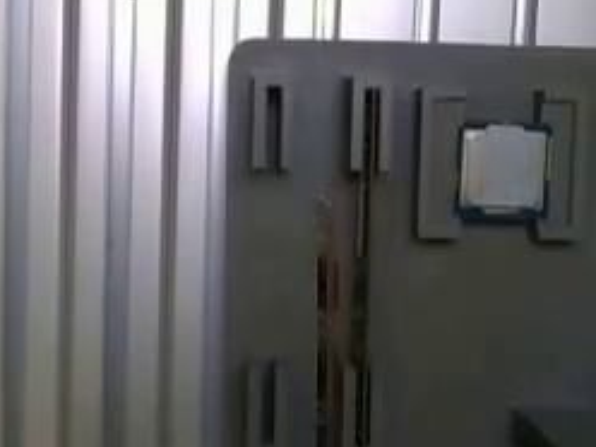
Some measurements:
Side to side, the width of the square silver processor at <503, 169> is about 3.3 centimetres.
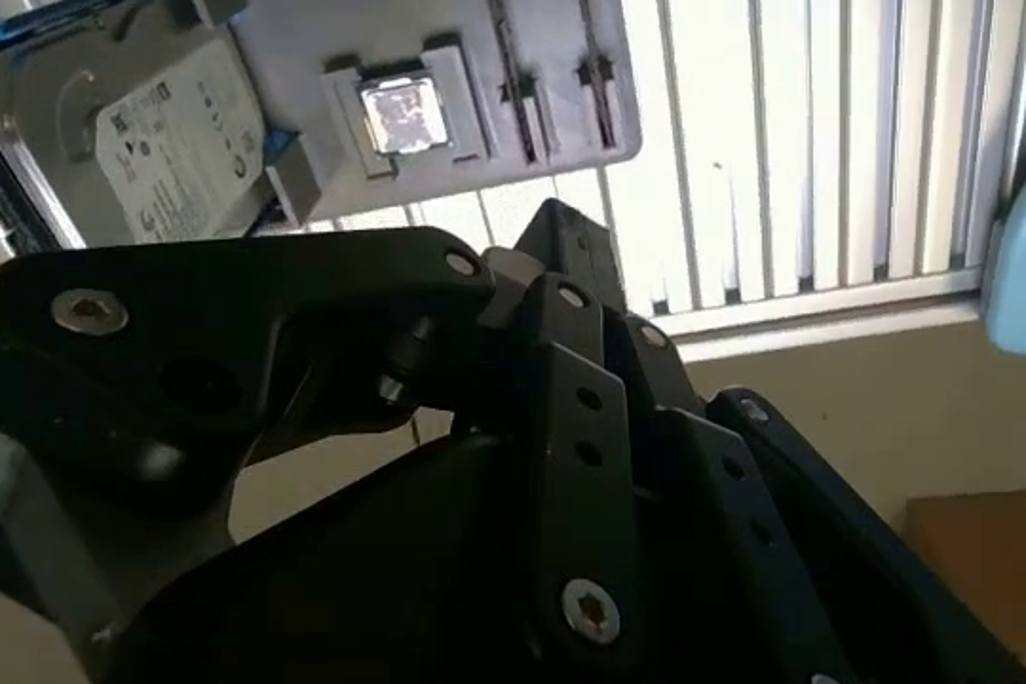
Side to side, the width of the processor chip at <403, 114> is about 3.5 centimetres.
